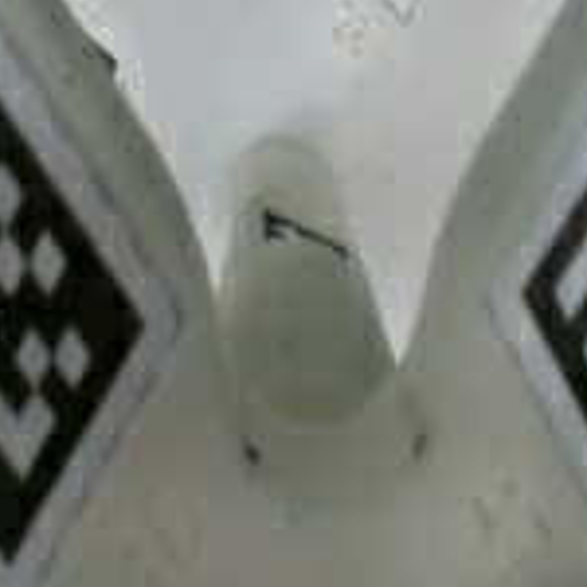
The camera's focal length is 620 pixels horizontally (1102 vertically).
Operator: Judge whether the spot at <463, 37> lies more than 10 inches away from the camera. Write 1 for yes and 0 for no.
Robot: 0
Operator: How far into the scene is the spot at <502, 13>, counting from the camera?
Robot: 6.5 inches
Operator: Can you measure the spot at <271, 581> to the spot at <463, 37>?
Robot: 4.9 inches
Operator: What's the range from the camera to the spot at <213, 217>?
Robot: 6.5 inches
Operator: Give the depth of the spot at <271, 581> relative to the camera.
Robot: 2.6 inches
